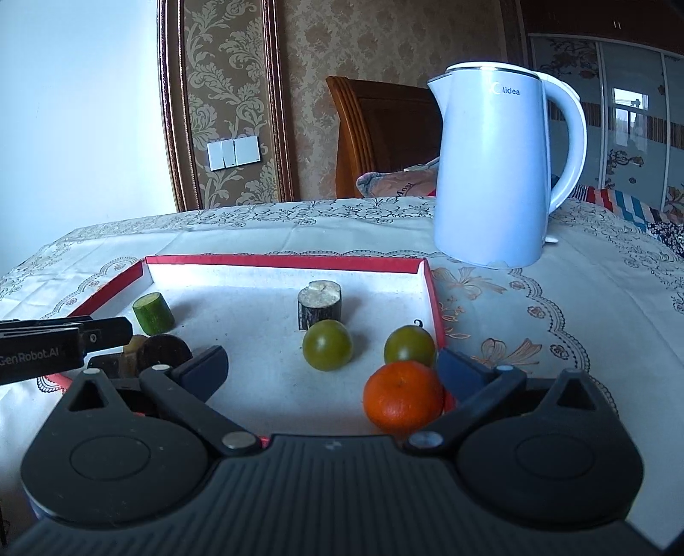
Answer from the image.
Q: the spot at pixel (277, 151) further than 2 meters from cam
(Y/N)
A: N
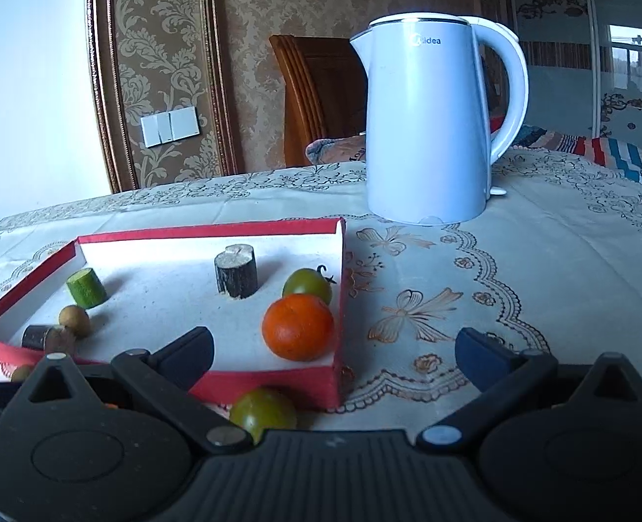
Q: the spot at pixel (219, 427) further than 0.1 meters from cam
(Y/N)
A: N
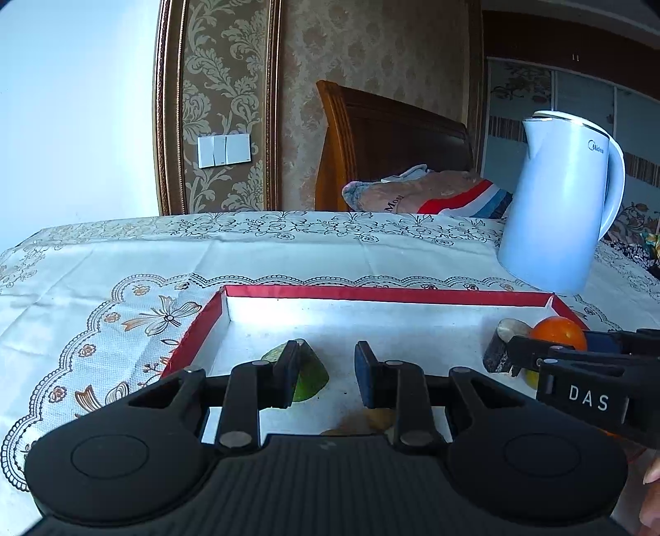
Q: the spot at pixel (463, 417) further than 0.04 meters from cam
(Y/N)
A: Y
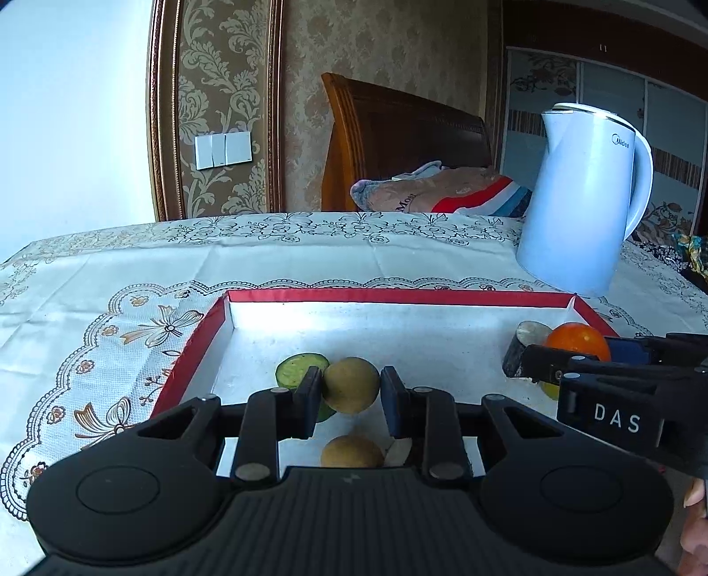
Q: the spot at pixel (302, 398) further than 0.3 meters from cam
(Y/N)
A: N
